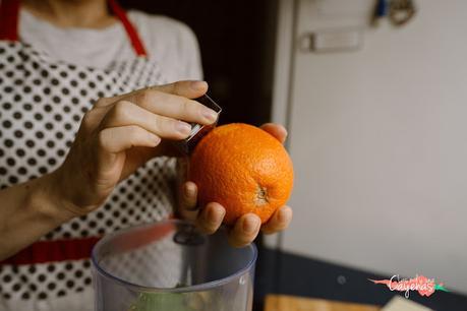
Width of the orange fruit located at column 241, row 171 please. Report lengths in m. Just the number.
0.082
